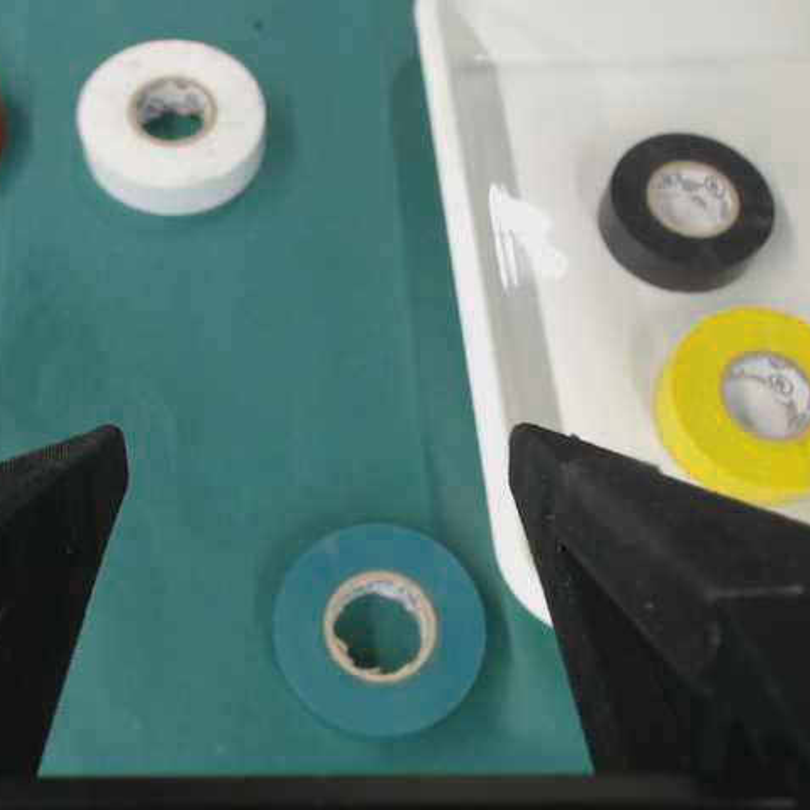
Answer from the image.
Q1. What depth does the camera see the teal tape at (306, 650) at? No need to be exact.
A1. The distance between the lens and the teal tape at (306, 650) is 0.36 m.

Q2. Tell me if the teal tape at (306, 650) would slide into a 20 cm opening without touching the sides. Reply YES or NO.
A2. YES

